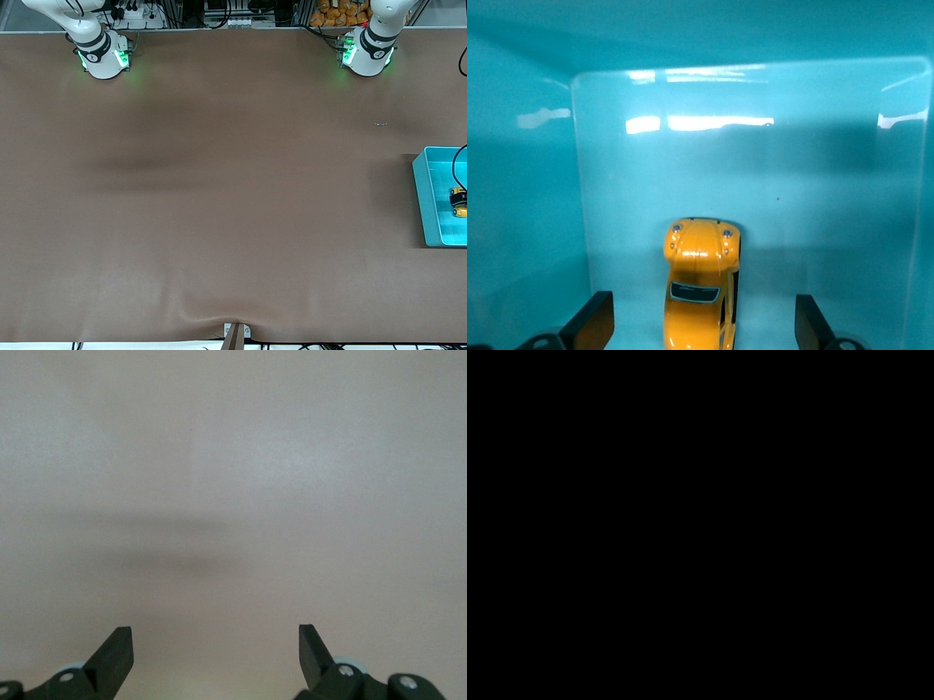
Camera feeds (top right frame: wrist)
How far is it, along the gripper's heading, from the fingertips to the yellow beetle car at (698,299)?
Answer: 16 millimetres
